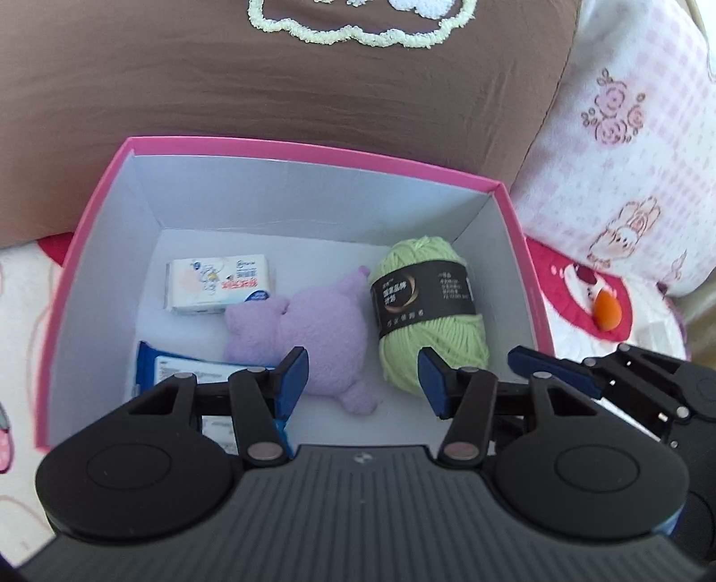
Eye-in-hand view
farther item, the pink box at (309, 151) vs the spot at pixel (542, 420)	The pink box at (309, 151)
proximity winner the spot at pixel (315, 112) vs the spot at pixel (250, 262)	The spot at pixel (315, 112)
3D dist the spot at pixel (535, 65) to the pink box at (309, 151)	19.0 centimeters
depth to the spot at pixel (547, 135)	28.2 centimeters
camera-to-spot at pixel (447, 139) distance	22.9 centimeters
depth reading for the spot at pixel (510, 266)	22.3 centimeters
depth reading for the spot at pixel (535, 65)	19.6 centimeters
